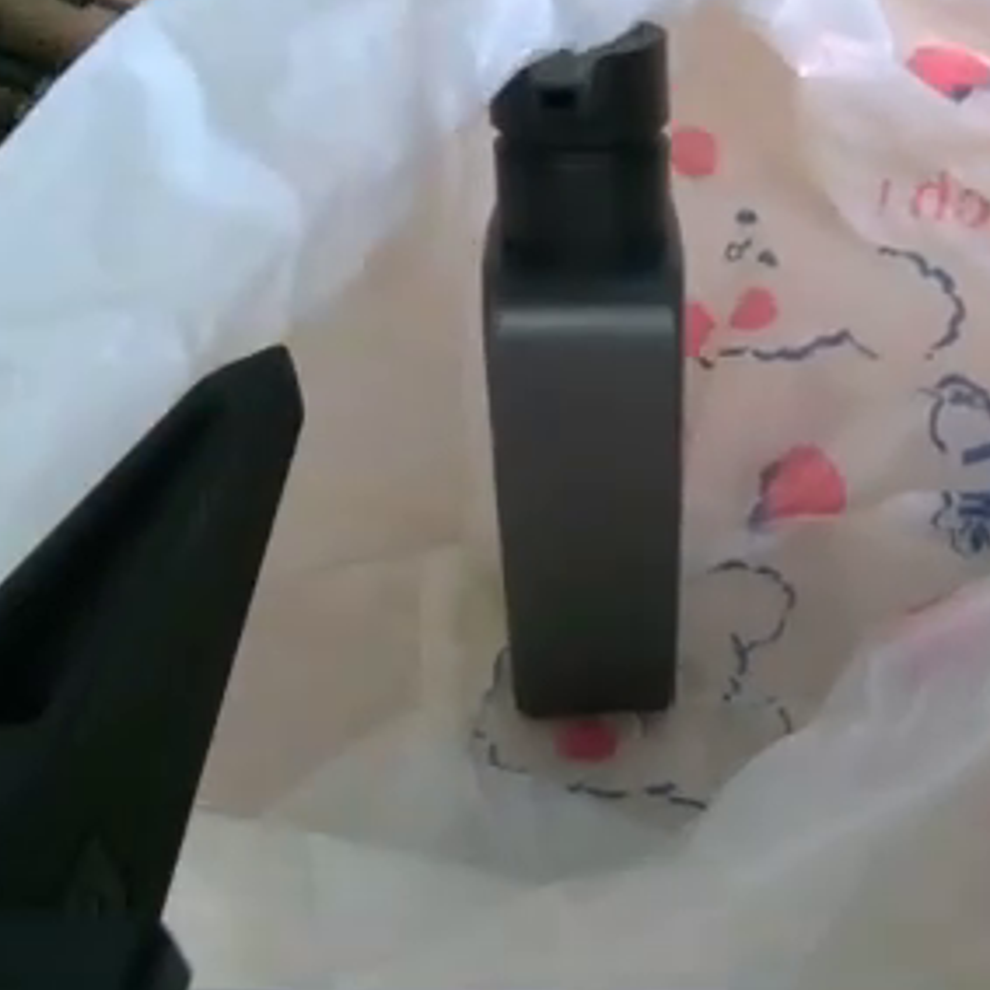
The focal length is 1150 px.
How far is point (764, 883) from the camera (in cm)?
17.4
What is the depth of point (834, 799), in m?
0.190
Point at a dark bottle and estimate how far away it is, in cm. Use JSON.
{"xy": [589, 397], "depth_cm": 20.0}
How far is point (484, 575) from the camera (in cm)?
26.2
